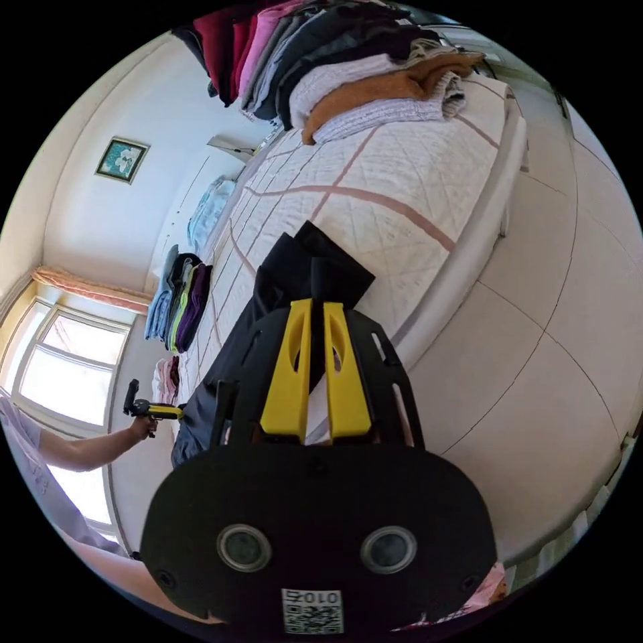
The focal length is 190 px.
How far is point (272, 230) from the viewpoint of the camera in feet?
1.253

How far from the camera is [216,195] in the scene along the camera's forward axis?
1498 mm

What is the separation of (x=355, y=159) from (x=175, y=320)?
93.2cm

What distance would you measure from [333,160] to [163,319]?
0.911 metres

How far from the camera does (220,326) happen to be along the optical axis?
1.502ft

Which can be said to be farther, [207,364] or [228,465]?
[207,364]

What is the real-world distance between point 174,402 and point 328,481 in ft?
4.746

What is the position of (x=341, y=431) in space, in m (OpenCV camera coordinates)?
(0.007, 0.036, 0.059)

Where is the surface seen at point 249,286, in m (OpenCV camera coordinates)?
(-0.157, -0.087, 0.381)

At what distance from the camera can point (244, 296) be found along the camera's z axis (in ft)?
1.273

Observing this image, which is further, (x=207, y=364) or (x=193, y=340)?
(x=193, y=340)

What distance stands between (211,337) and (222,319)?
0.288 ft

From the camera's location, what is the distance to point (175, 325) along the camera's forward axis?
74.2 cm

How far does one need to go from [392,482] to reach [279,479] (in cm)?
3.2

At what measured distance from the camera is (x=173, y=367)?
1012mm

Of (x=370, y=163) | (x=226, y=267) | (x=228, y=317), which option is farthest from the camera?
(x=226, y=267)

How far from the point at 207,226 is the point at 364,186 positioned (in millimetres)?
2120

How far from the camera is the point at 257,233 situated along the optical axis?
1.462 feet

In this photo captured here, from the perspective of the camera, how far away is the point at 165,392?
0.883 m

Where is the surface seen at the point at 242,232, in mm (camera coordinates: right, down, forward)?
(-272, -321, 562)

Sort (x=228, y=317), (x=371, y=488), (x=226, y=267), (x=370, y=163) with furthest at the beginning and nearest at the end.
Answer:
1. (x=226, y=267)
2. (x=228, y=317)
3. (x=370, y=163)
4. (x=371, y=488)

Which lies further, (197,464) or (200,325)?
(200,325)

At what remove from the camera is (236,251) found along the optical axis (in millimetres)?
555
